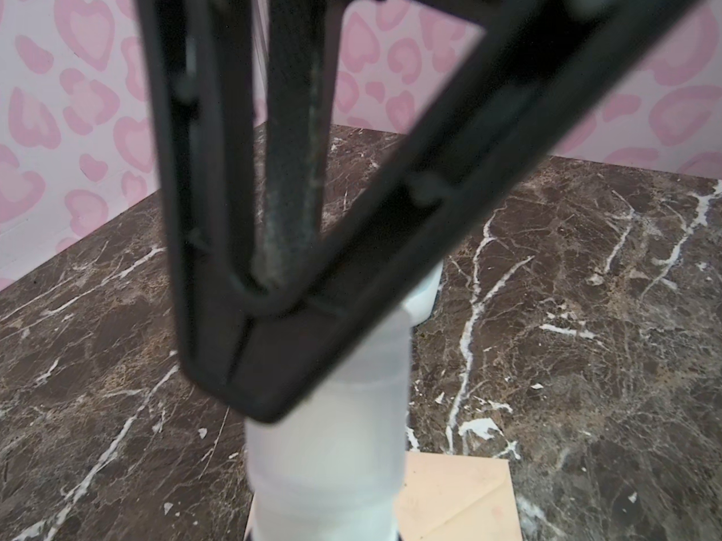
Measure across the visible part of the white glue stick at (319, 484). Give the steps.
Real size ≈ 2.3 cm
Edge pixels: (249, 481), (399, 489)
Apparent size = √((399 - 249)² + (489 - 481)²) = 150 px
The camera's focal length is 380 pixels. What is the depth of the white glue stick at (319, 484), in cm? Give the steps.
Depth = focal length · real size / apparent size = 380 · 2.3 / 150 = 5.8 cm
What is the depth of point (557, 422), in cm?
26.1
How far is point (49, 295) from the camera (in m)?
0.430
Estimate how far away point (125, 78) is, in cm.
52.7
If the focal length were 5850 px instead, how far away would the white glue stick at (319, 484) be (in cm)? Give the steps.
Depth = focal length · real size / apparent size = 5850 · 2.3 / 150 = 89.7 cm
